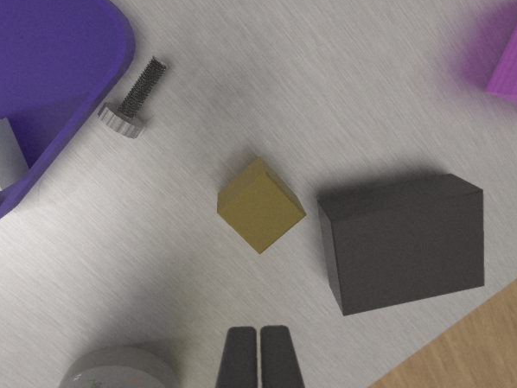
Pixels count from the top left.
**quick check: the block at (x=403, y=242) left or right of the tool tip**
right

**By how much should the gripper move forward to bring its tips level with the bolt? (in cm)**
9.1

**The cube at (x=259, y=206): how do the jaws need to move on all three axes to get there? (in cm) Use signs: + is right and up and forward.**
[+0.2, +0.9, +7.8]

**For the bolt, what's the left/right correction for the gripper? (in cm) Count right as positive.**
-5.2

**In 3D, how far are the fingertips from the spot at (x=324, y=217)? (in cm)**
9.8

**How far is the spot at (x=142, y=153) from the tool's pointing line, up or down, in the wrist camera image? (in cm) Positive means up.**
+2.7

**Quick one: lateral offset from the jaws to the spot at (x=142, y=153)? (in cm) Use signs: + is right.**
-5.4

